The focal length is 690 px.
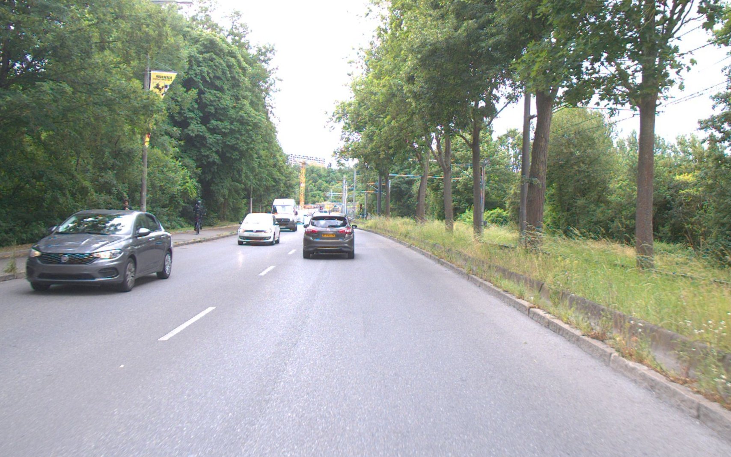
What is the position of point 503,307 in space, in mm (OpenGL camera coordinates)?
(2303, -1255, -11510)

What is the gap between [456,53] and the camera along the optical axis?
17.5 m

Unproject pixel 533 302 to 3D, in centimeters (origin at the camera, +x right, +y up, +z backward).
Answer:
(260, -110, -1066)

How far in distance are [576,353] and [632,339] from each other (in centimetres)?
73

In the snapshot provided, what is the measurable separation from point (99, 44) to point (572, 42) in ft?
53.6

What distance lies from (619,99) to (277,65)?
52.1m

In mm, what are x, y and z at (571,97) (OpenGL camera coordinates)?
(4039, 2445, -13377)

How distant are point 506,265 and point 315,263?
23.2ft

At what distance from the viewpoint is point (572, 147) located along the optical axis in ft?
157

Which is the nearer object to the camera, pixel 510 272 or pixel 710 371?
pixel 710 371

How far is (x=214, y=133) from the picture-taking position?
49642 millimetres

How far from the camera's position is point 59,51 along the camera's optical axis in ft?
71.1

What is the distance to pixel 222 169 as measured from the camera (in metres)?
51.0

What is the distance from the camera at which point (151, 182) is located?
34525 millimetres

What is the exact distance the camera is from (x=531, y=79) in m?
14.0

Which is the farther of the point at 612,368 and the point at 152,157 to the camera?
the point at 152,157

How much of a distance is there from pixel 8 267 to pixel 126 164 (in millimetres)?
16226

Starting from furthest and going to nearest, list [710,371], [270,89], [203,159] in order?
[270,89]
[203,159]
[710,371]

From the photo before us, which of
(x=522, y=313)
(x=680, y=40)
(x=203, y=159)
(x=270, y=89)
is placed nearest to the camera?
(x=522, y=313)

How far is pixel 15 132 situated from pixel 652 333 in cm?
2211

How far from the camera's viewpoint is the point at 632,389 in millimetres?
6145

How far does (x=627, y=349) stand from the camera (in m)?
7.02

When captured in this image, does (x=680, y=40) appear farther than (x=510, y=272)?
No
